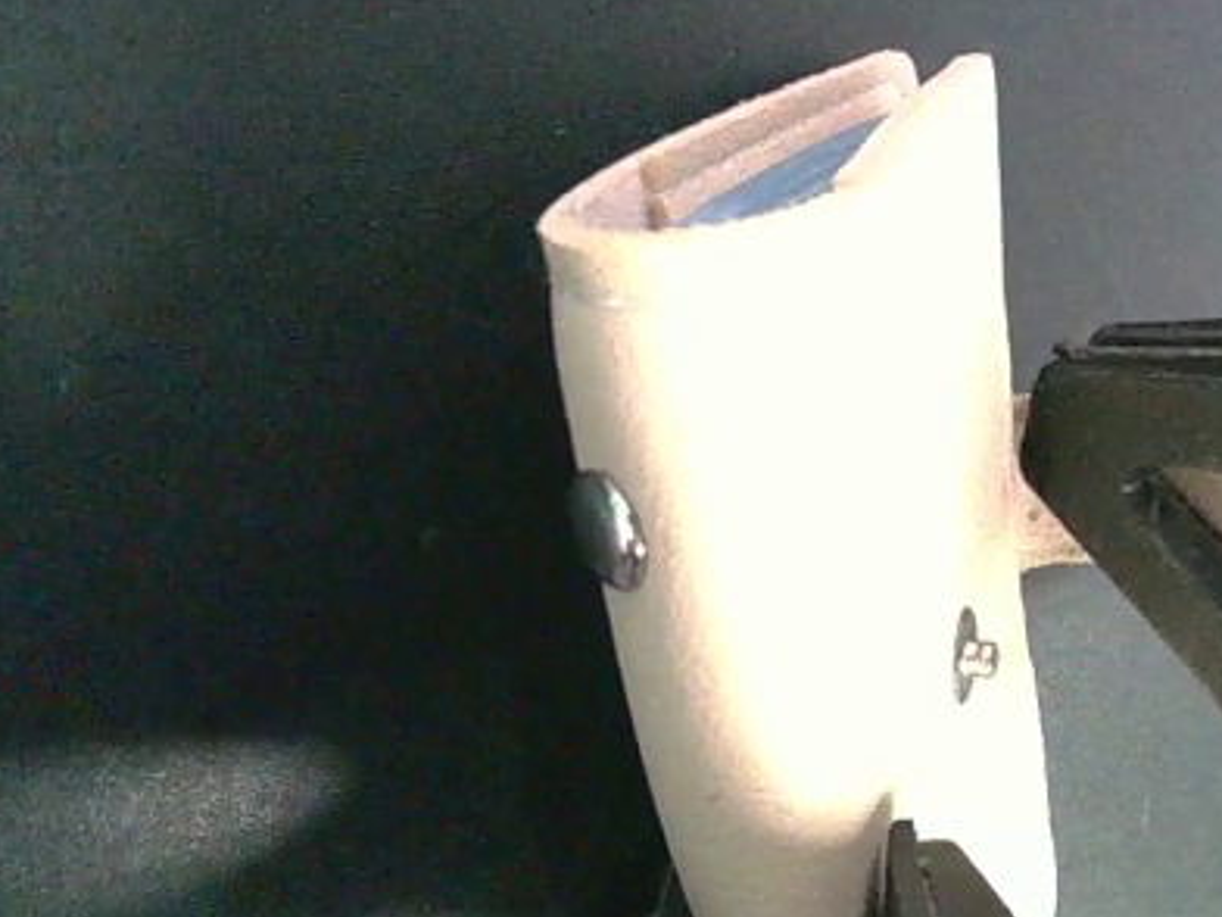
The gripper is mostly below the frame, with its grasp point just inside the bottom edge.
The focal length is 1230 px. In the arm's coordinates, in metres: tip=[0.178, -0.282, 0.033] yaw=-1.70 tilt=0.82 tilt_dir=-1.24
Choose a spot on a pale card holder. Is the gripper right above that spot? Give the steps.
Pale card holder: pixel (777, 282)
Spot straight below the gripper: (798, 900)
Offset right in the picture: about -0.012 m
Offset up in the picture: about 0.047 m
Picture right, in the arm's axes = (cos(yaw), sin(yaw)) = (cos(-1.70), sin(-1.70)) = (-0.129, -0.992)
Picture up, in the arm's axes = (-sin(yaw), cos(yaw)) = (0.992, -0.129)
Move = offset right * picture right + offset up * picture up = -0.012 * (-0.129, -0.992) + 0.047 * (0.992, -0.129) = (0.048, 0.006) m
New position = tip + move = (0.178, -0.282) + (0.048, 0.006) = (0.226, -0.276) m
Distance to move = sqrt(0.048^2 + 0.006^2) = 0.048 m
Lined up (within 0.02 m)? 0.048 >= 0.02, so no
